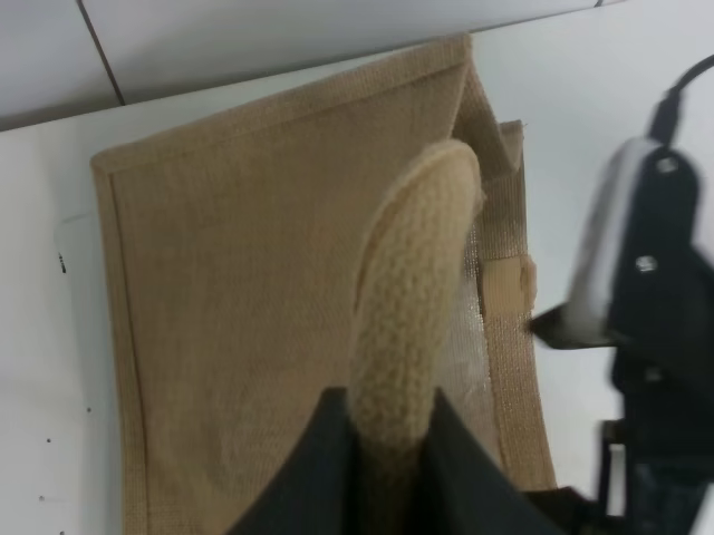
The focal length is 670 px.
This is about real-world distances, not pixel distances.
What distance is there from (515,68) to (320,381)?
264 mm

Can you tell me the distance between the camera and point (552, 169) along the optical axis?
1.504ft

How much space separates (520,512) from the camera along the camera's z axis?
8.2 cm

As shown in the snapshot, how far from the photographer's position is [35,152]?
0.424 metres

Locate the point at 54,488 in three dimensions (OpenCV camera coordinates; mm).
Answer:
(-173, 121, 382)

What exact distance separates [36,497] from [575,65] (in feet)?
1.441

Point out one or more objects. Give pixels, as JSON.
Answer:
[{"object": "beige rounded loop handle", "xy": [413, 302]}]

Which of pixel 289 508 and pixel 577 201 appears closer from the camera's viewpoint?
pixel 289 508

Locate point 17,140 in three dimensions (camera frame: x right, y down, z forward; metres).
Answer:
(-0.215, -0.081, 0.425)

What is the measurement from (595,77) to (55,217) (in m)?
0.371

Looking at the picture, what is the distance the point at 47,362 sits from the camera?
0.396m

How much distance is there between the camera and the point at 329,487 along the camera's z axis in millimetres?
87

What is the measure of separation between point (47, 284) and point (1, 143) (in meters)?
0.096

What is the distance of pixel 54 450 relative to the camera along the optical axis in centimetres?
38.6

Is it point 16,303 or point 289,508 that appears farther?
point 16,303

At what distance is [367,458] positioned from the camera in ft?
0.319

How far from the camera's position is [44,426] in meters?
0.388
